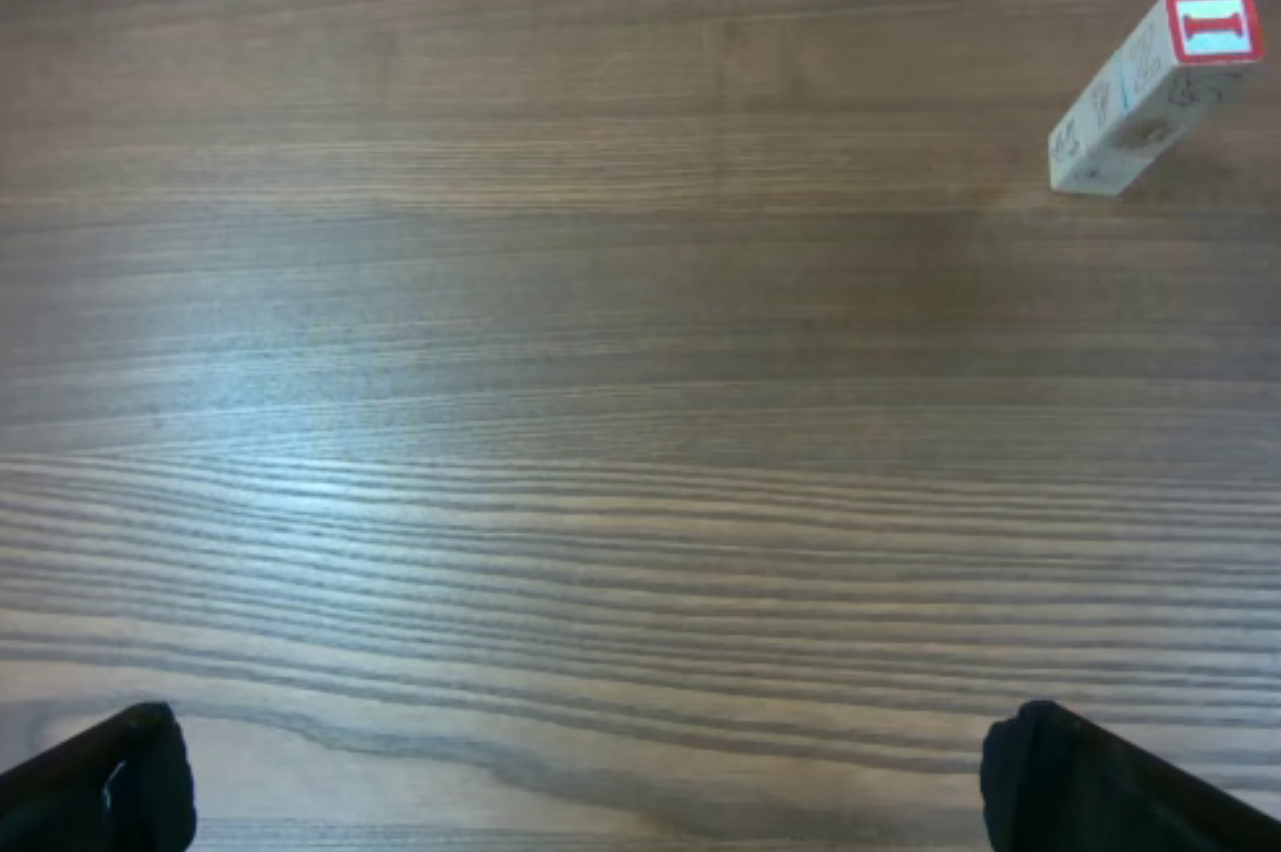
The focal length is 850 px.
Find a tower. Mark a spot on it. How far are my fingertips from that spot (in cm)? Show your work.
Where the fingertips would meet: pixel (594, 749), depth ≈ 9.5 cm
Tower: pixel (1148, 95), depth ≈ 30.9 cm
Forward = object depth − fingertip depth = 30.9 − 9.5 = 21.4 cm
Right of the fingertips ≈ 20.2 cm
Down from the fingertips ≈ -16.4 cm
Total distance = √(forward² + right² + down²) = √(21.4² + 20.2² + (-16.4)²) = 33.7 cm
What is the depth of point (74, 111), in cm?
42.9
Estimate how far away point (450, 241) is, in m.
0.397
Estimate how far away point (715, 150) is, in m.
0.397
